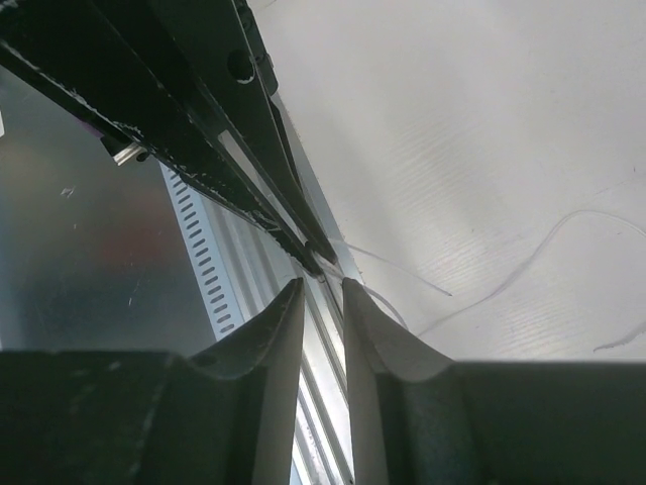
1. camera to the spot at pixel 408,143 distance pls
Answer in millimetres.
Somewhere near 356 millimetres.
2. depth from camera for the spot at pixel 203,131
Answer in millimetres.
119 millimetres or so.
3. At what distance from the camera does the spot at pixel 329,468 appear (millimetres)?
That's 346 millimetres.
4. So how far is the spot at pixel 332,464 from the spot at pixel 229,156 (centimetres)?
I'd say 31.3 centimetres.
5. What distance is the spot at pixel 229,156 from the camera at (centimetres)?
Estimated at 12.7 centimetres.
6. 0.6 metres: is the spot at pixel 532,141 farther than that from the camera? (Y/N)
N
